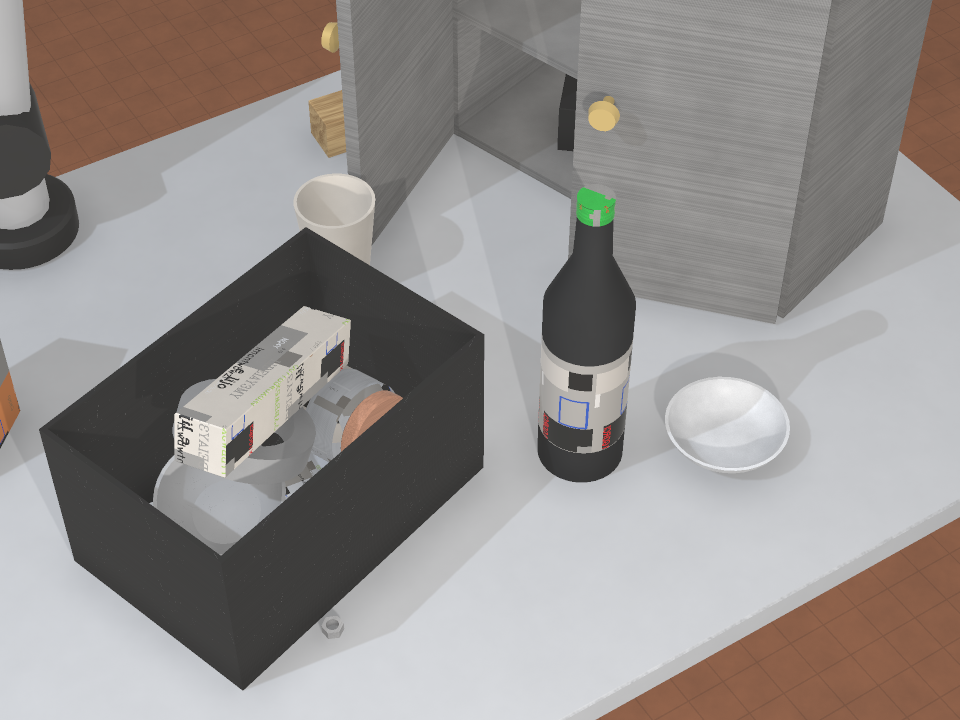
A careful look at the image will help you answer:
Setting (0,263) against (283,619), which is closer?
(283,619)

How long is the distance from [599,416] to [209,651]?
14.78 inches

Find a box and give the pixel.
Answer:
[261, 391]

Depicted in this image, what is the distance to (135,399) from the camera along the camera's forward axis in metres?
1.48

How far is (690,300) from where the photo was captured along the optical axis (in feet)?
5.64

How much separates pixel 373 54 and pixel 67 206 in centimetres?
36.0

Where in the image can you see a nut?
[330, 622]

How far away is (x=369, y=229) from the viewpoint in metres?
1.68

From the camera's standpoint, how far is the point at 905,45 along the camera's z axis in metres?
1.62

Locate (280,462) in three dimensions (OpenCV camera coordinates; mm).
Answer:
(-156, 80, 1410)

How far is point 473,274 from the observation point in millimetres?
1762

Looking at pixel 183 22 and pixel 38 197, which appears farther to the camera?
pixel 183 22

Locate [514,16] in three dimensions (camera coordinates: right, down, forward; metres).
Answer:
(0.034, -0.337, 1.775)

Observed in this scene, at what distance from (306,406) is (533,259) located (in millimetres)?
364

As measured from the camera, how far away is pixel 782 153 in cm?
156.5

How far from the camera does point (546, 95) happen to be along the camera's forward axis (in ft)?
6.34

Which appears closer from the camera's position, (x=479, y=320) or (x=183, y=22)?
(x=479, y=320)

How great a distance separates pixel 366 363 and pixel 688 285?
0.32 meters

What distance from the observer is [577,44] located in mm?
1745
